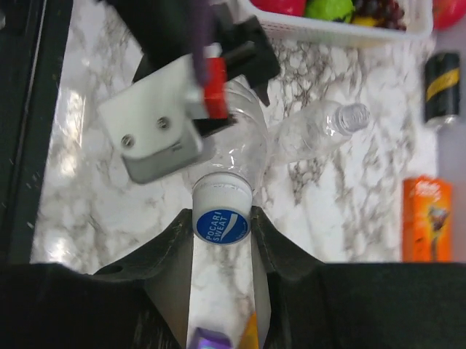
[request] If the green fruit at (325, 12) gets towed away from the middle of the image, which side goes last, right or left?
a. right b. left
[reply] b
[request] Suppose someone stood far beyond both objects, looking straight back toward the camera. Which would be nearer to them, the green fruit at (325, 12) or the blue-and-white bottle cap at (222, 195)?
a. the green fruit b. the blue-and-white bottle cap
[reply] a
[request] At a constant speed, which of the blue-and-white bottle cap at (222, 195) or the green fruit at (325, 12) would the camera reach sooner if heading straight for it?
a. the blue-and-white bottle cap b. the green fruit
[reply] a
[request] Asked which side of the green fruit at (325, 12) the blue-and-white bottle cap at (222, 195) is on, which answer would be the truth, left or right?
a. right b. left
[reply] b
